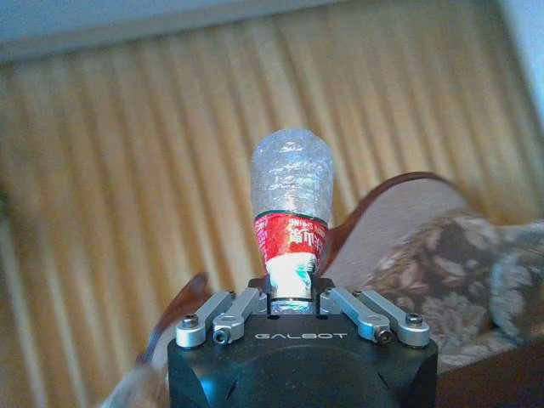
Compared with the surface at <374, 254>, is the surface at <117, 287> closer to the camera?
no
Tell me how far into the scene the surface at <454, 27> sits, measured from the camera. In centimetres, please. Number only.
240
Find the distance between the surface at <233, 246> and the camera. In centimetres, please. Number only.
203
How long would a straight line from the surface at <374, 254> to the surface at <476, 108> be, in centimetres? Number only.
161
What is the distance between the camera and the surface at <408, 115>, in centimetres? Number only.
229
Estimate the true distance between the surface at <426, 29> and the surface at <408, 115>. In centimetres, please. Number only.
67
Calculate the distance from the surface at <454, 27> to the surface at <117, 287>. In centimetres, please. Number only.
287
